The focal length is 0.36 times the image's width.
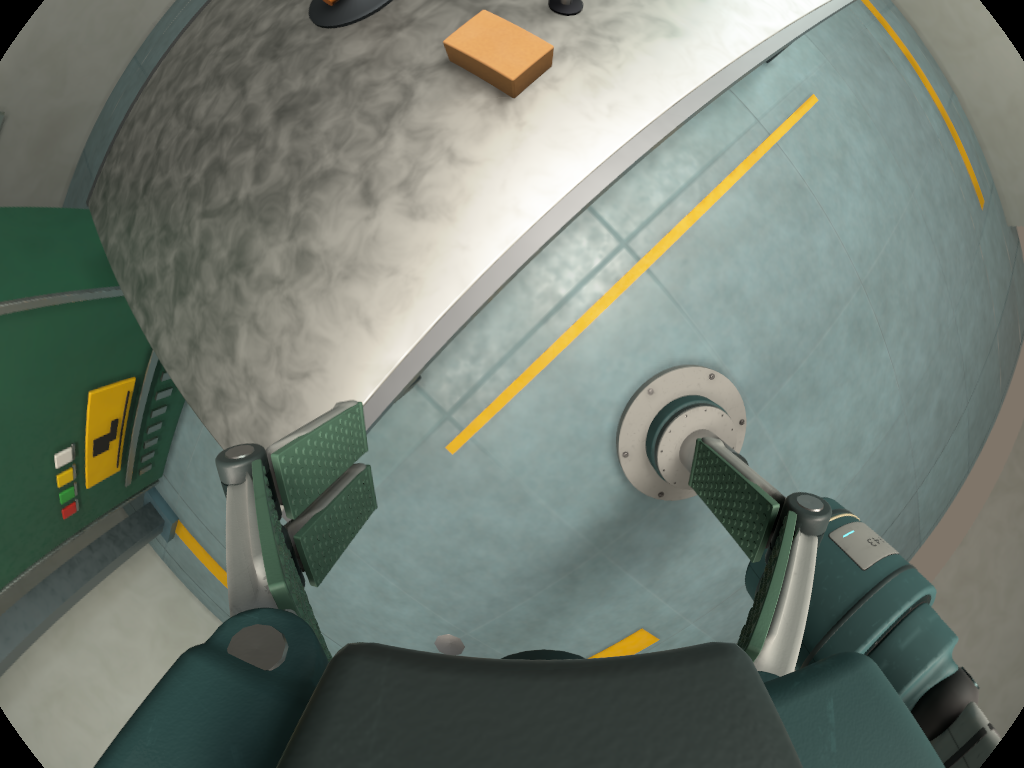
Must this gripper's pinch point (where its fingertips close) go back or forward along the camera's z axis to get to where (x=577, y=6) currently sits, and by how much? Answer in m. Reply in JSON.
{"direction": "forward", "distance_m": 0.149}

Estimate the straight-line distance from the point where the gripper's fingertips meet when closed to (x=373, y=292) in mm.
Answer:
369

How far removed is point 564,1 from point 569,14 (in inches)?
0.93

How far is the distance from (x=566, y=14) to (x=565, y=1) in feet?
0.075

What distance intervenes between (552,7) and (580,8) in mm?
41

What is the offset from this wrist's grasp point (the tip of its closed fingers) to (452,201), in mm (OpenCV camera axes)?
(-84, -267, 243)

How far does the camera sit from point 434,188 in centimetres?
41.0

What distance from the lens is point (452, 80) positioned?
1.213 ft

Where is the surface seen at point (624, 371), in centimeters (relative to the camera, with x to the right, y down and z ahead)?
(40.8, -4.5, 128.1)

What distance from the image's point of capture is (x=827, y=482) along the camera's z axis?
1.361 metres

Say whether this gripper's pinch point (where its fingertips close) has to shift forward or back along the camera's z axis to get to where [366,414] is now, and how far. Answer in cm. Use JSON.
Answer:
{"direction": "forward", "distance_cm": 31.4}

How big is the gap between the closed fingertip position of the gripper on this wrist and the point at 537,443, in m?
1.207

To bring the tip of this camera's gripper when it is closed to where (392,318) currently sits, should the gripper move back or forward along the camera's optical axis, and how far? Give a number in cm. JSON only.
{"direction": "forward", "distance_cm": 28.1}

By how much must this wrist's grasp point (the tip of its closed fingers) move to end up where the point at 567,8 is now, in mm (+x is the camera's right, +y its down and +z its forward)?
(71, -581, 150)

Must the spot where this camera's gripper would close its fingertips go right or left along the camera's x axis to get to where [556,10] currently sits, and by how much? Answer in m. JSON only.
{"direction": "right", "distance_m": 0.055}

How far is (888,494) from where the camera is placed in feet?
4.509

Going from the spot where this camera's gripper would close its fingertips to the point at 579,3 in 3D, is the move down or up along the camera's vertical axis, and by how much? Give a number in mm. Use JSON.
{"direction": "up", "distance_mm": 596}

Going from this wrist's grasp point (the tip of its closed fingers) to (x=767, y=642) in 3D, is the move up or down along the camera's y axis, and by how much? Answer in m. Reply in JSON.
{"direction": "down", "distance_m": 0.016}

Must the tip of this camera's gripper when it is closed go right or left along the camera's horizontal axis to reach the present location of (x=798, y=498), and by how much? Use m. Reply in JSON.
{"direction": "right", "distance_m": 0.093}

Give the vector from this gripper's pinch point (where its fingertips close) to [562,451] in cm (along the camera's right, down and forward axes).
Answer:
(18.3, 21.8, 119.3)
